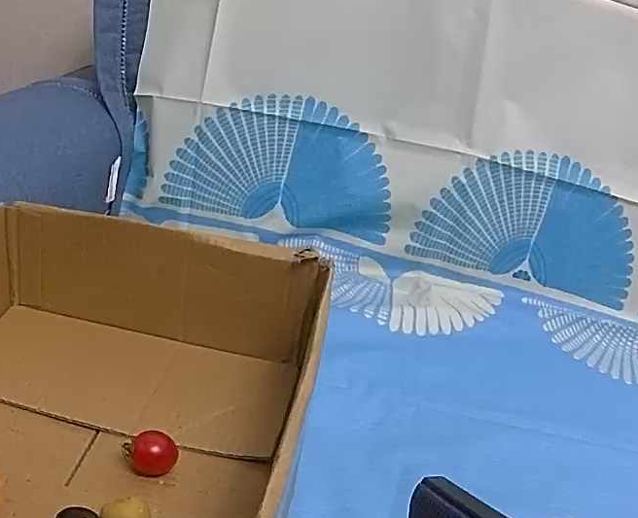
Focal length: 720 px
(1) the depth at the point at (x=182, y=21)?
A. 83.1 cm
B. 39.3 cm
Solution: A
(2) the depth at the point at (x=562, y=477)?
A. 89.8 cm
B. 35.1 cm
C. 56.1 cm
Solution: C
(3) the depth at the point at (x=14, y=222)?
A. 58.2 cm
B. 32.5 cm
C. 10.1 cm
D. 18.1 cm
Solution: A
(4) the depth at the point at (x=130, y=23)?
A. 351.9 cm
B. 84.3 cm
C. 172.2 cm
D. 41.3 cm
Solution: B
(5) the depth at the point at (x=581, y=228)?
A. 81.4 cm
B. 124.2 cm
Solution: A
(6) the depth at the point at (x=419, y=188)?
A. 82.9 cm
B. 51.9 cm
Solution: A
